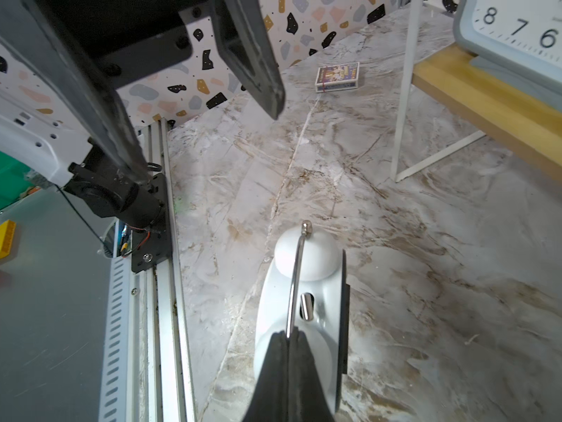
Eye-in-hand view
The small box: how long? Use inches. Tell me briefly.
Probably 3.5 in.
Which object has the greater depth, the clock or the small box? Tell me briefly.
The small box is the more distant one.
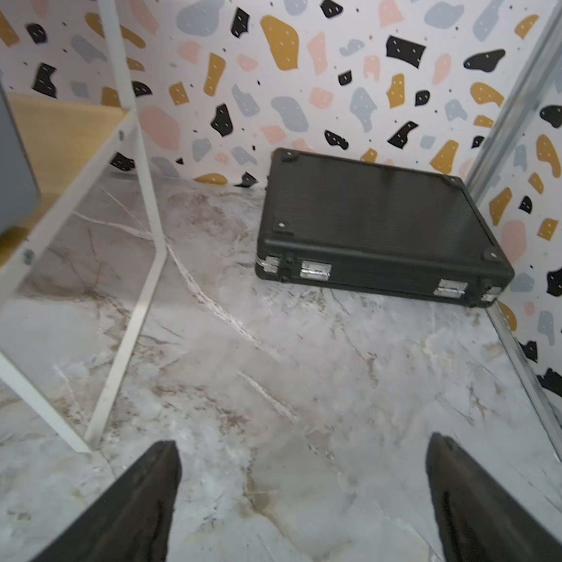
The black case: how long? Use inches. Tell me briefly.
Probably 11.3 in.
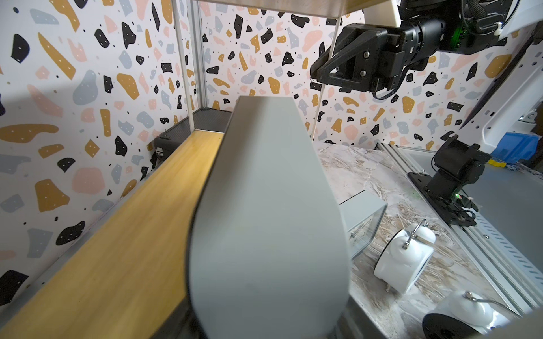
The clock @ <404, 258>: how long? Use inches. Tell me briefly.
Probably 4.0 in.
